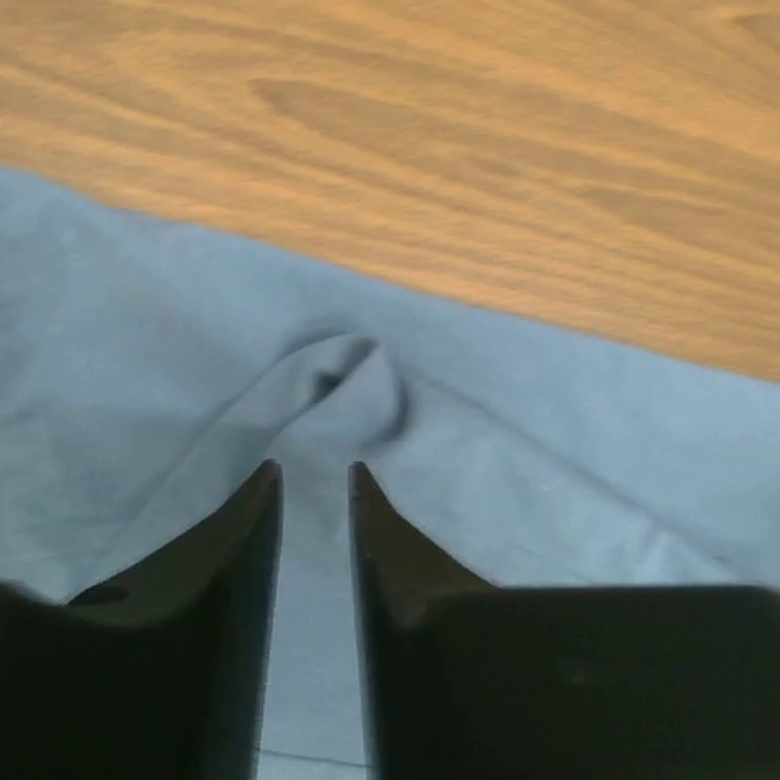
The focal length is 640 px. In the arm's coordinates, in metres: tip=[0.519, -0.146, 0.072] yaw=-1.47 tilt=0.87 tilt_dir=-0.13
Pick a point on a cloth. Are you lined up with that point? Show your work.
Cloth: pixel (59, 372)
Going straight down, the gripper lands at: (287, 461)
Error right in the picture ≈ -0.062 m
Error up in the picture ≈ 0.025 m
Picture right, in the arm's axes = (cos(yaw), sin(yaw)) = (cos(-1.47), sin(-1.47)) = (0.101, -0.995)
Picture up, in the arm's axes = (-sin(yaw), cos(yaw)) = (0.995, 0.101)
Move = error right × picture right + error up × picture up = -0.062 × (0.101, -0.995) + 0.025 × (0.995, 0.101) = (0.019, 0.064) m
Goal = tip + move = (0.519, -0.146) + (0.019, 0.064) = (0.538, -0.082) m
Distance to move = √(0.019² + 0.064²) = 0.067 m
Lined up (within 0.02 m)? 0.067 ≥ 0.02, so no
